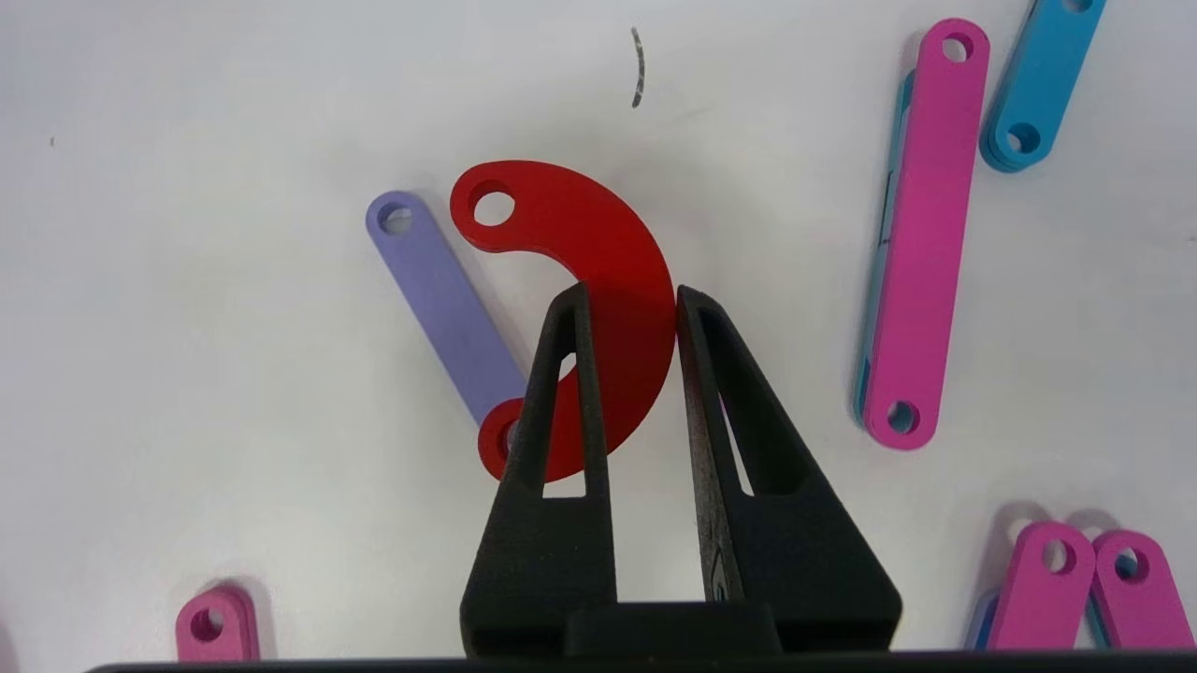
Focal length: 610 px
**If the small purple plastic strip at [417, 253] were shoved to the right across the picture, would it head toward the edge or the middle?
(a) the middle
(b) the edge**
(a) the middle

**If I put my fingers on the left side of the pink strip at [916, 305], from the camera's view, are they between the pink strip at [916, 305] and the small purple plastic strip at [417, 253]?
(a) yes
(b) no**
(a) yes

